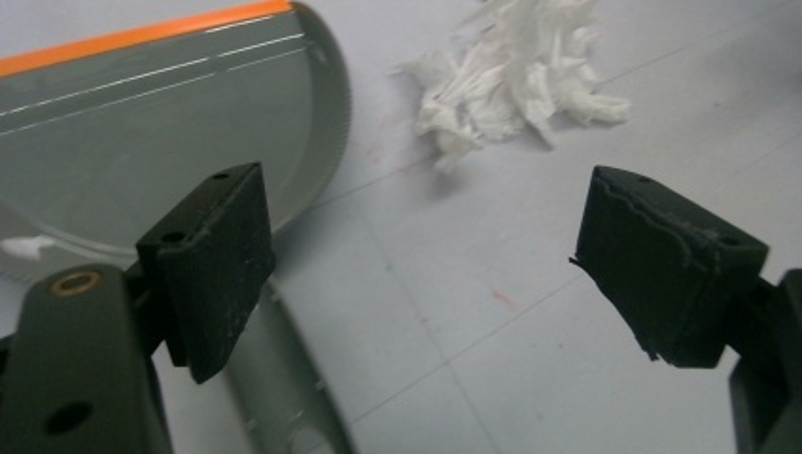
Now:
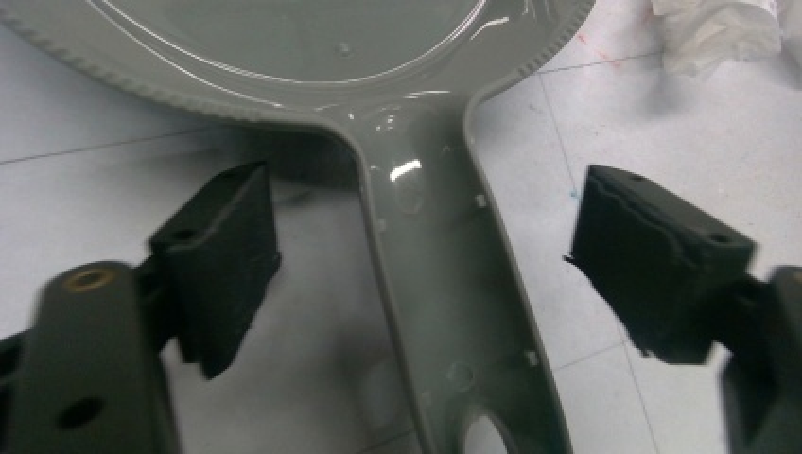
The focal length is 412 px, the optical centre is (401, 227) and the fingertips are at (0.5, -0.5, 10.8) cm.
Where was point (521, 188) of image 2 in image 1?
[349, 273]
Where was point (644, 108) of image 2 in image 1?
[432, 194]
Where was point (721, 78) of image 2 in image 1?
[487, 158]
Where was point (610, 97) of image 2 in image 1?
[404, 194]
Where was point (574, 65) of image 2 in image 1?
[374, 180]
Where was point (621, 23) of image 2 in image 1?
[404, 143]
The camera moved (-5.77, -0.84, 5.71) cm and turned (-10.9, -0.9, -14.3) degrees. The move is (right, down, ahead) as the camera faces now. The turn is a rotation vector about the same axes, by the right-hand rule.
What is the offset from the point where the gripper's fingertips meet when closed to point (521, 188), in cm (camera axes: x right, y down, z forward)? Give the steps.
In image 1: (349, 273)
Lens distortion: small
With the camera's turn undone = (349, 273) rotated by (10.9, 0.9, 14.3) degrees = (356, 182)
Disparity in x = 356 − 521 = -165 px
Pixels from centre = 356 − 401 = -45 px
Depth = (focal length × move right − pixels from centre × move ahead) ÷ disparity = (412 × (-5.77) − (-45) × 5.71) ÷ (-165) = (-2377.24 − (-256.95)) ÷ (-165) = -2120.29 ÷ (-165) = 12.9 cm
Right of the camera = (x − centre x) × depth ÷ focal length = (521 − 401) × 12.9 ÷ 412 = 3.8 cm
Down from the camera = (y − centre y) × depth ÷ focal length = (188 − 227) × 12.9 ÷ 412 = -1.2 cm
From the fingertips = (right, down, depth) − fingertips = (3.8, -1.2, 12.9) − (0.5, -0.5, 10.8) = (3.3, -0.7, 2.1) cm
If I closed now, would that point be between the fingertips? no
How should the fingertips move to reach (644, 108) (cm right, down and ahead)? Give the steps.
In image 1: (432, 194)
Lens distortion: small
With the camera's turn undone = (432, 194) rotated by (10.9, 0.9, 14.3) degrees = (457, 124)
Disparity in x = 457 − 644 = -187 px
Pixels from centre = 457 − 401 = 56 px
Depth = (focal length × move right − pixels from centre × move ahead) ÷ disparity = (412 × (-5.77) − 56 × 5.71) ÷ (-187) = (-2377.24 − 319.76) ÷ (-187) = -2697 ÷ (-187) = 14.4 cm
Right of the camera = (x − centre x) × depth ÷ focal length = (644 − 401) × 14.4 ÷ 412 = 8.5 cm
Down from the camera = (y − centre y) × depth ÷ focal length = (108 − 227) × 14.4 ÷ 412 = -4.2 cm
From the fingertips = (right, down, depth) − fingertips = (8.5, -4.2, 14.4) − (0.5, -0.5, 10.8) = (8.0, -3.7, 3.6) cm
If I closed now, would that point be between the fingertips? no
